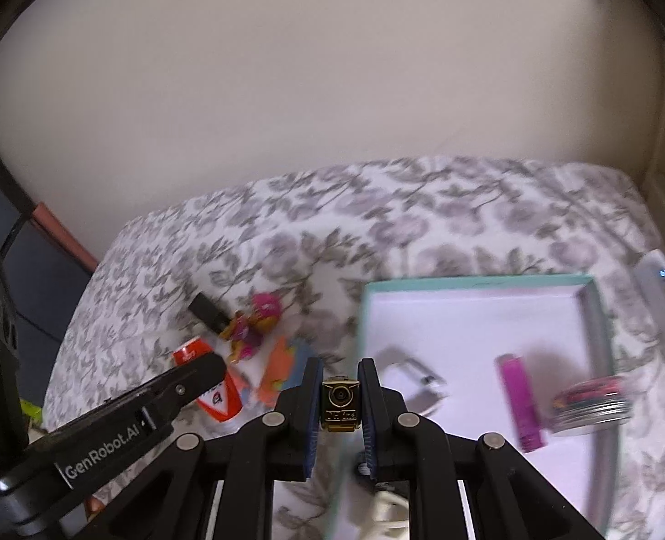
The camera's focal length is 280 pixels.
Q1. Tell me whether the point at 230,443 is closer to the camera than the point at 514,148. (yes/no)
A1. yes

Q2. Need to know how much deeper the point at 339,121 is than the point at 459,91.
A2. roughly 0.089 m

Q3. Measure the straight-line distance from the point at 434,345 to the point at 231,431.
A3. roughly 0.217 m

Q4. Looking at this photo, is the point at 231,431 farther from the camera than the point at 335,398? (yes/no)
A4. yes

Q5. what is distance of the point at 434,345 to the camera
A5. roughly 0.227 m

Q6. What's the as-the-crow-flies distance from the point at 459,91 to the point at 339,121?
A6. roughly 0.189 m

